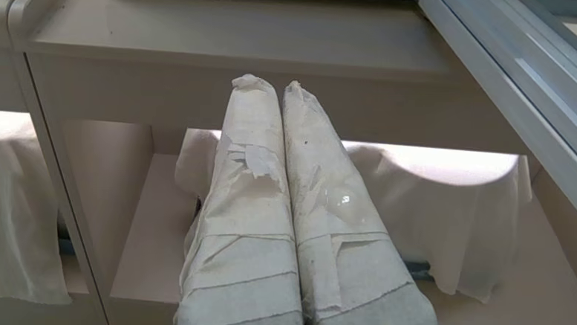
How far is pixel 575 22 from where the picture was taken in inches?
14.39

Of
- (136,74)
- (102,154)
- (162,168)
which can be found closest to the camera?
(136,74)

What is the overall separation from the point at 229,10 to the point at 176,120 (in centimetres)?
12.8

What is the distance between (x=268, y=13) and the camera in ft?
1.624

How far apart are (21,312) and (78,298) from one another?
136mm

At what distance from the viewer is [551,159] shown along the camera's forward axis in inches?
12.80

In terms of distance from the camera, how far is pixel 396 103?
0.480 metres

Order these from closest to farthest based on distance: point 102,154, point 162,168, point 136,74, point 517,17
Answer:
point 517,17 < point 136,74 < point 102,154 < point 162,168

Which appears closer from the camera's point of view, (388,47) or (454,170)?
(388,47)

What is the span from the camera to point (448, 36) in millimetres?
443

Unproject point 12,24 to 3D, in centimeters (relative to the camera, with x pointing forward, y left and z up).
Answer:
(41.5, 25.6, 12.7)

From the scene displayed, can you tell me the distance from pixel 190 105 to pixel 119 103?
75 millimetres

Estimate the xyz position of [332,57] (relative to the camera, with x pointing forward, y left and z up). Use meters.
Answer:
(0.453, -0.040, 0.098)

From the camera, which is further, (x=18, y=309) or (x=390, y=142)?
(x=18, y=309)

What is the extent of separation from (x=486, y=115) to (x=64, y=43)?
1.361 feet

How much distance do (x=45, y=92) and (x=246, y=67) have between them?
21.8cm

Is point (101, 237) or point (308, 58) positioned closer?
point (308, 58)

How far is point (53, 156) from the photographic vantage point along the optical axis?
55.0 cm

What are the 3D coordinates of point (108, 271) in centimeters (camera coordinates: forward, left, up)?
(76.1, 29.2, -17.6)

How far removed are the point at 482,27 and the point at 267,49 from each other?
0.183 meters

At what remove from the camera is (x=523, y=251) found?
94.8cm

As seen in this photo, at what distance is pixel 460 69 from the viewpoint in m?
0.461

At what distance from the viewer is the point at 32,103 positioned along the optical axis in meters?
0.489
